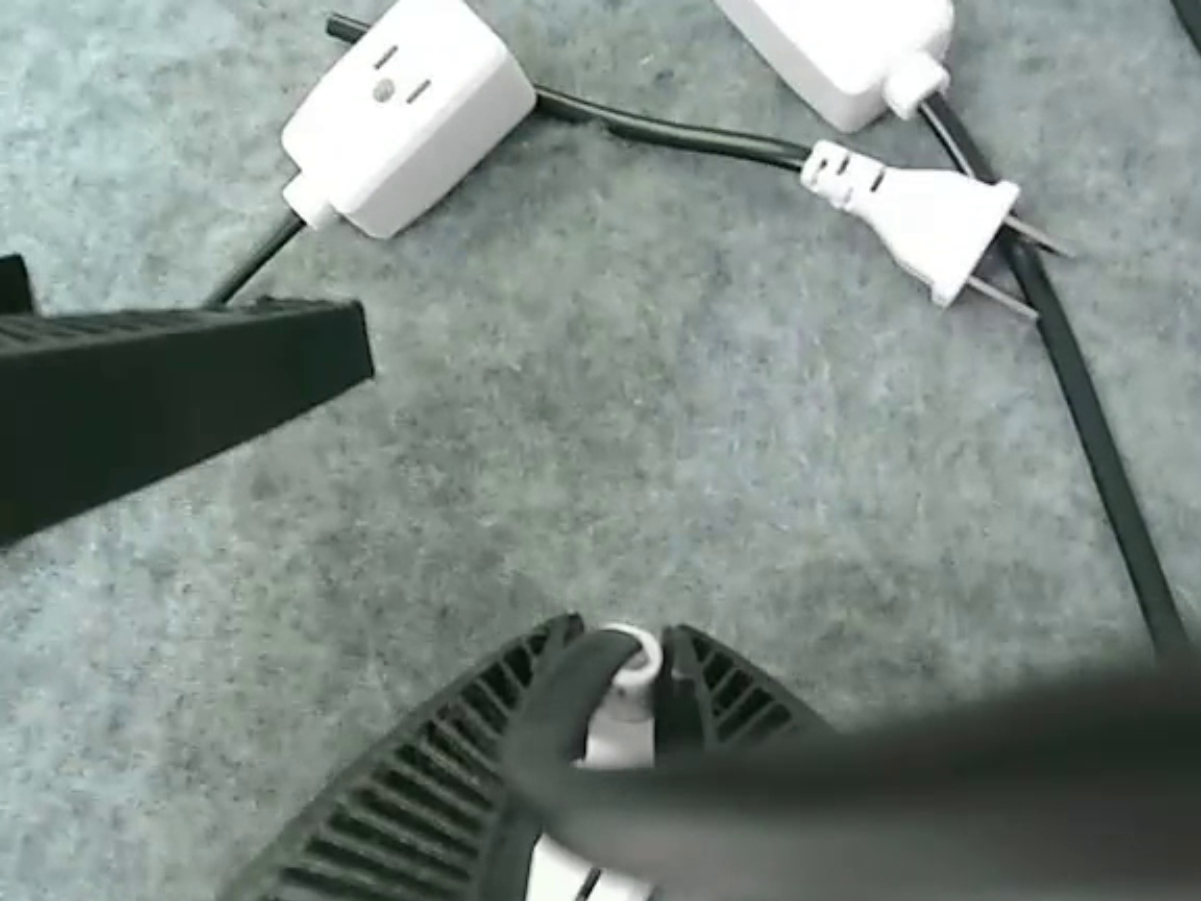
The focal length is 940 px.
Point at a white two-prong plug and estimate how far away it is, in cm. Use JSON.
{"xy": [918, 209], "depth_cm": 17.8}
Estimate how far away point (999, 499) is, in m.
0.177
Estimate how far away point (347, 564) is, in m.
0.199
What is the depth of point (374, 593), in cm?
19.6
